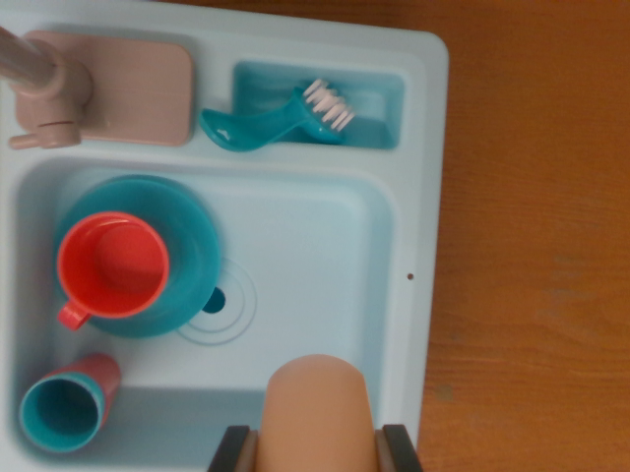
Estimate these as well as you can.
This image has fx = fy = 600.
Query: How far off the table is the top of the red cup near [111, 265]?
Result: It reaches 0.083 meters.
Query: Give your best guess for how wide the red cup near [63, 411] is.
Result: My estimate is 0.042 meters.
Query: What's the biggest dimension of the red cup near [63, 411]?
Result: Estimated 0.061 meters.
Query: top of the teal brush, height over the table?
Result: It reaches 0.116 meters.
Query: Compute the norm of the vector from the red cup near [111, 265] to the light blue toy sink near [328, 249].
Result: About 0.135 meters apart.
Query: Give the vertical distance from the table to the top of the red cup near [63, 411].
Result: Its top is 0.106 meters up.
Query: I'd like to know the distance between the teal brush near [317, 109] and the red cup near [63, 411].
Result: Somewhere around 0.227 meters.
